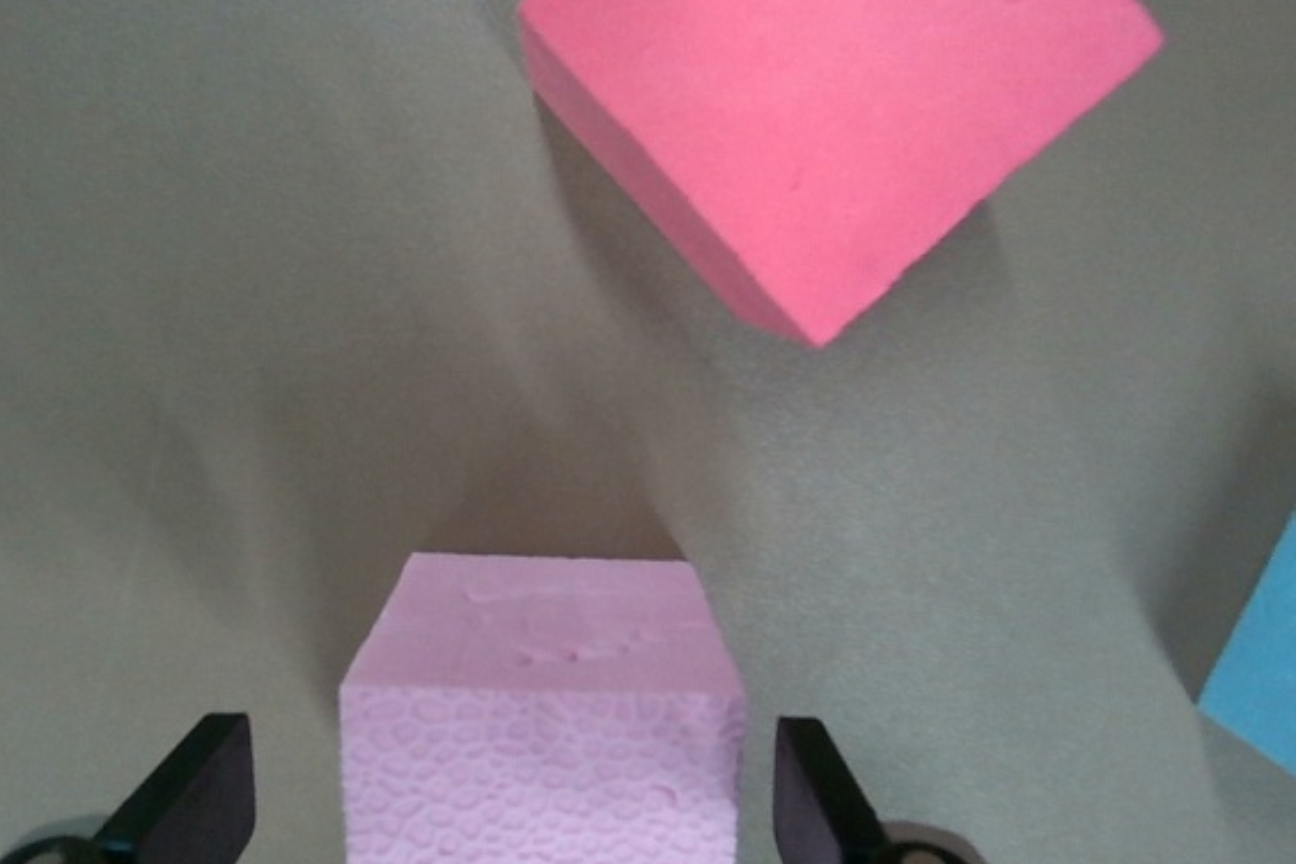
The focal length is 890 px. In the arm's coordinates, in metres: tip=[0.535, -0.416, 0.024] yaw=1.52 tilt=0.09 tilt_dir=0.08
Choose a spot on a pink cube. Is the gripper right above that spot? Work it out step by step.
Pink cube: pixel (537, 755)
Where the gripper would land: (513, 767)
Gap right in the image ~ 0.005 m
Gap up in the image ~ 0.019 m
Image right, in the arm's axes = (cos(yaw), sin(yaw)) = (cos(1.52), sin(1.52)) = (0.051, 0.999)
Image up, in the arm's axes = (-sin(yaw), cos(yaw)) = (-0.999, 0.051)
Move = gap right * image right + gap up * image up = 0.005 * (0.051, 0.999) + 0.019 * (-0.999, 0.051) = (-0.019, 0.006) m
Goal = tip + move = (0.535, -0.416) + (-0.019, 0.006) = (0.516, -0.410) m
Distance to move = sqrt((-0.019)**2 + 0.006**2) = 0.01992 m
Lined up (within 0.02 m)? 0.01992 < 0.02, so yes
